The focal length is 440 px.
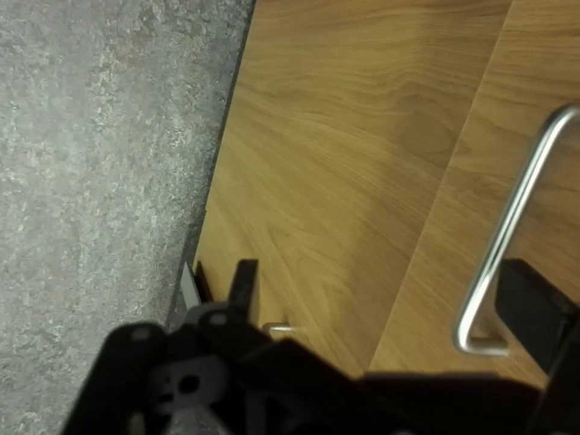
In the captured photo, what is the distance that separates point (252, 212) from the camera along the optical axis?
0.62 m

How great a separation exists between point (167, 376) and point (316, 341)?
1.026 feet

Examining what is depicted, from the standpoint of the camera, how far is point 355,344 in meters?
0.35

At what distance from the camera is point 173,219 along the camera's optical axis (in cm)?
95.5

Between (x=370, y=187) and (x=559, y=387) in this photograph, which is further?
(x=370, y=187)

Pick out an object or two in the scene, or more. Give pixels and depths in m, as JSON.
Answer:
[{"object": "silver bar handle", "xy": [506, 229], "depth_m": 0.184}]

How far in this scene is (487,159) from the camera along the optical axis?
234 mm

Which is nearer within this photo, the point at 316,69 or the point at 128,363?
the point at 128,363

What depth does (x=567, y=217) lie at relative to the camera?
0.19m

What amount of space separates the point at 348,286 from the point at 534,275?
0.23 m

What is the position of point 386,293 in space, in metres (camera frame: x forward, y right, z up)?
(0.319, 0.069, -0.055)

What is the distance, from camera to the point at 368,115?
377mm

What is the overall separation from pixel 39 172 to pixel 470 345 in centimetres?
83.5

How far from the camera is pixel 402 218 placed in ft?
1.02

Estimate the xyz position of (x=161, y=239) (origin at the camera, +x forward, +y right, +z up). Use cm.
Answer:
(96.5, -27.9, -4.8)

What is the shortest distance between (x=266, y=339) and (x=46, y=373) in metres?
1.07

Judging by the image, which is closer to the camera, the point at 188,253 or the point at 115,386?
the point at 115,386

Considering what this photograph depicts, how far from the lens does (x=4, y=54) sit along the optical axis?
2.389 feet
